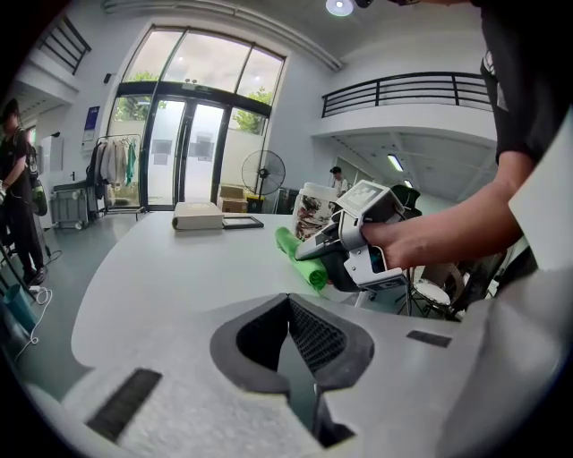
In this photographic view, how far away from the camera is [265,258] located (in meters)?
0.325

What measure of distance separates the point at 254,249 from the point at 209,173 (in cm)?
309.0

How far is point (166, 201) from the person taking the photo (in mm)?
2330

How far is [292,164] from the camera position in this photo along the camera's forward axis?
332.1 cm

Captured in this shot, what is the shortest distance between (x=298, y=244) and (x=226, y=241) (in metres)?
0.208

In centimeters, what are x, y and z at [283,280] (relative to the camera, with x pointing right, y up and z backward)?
(-0.6, -10.6, -26.1)

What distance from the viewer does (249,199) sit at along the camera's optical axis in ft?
9.155

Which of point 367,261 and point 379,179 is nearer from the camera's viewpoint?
point 367,261

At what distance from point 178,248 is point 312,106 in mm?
4411

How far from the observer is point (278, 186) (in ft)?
7.801

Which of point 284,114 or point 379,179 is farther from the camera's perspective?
point 379,179

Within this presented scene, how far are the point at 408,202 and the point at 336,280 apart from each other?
1147mm

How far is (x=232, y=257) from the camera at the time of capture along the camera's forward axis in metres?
0.297

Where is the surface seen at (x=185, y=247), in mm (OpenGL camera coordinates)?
(-245, -48, -283)

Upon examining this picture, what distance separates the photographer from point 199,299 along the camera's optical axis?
170 mm

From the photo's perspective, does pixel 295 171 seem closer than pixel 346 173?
Yes

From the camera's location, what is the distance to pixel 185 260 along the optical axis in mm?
240
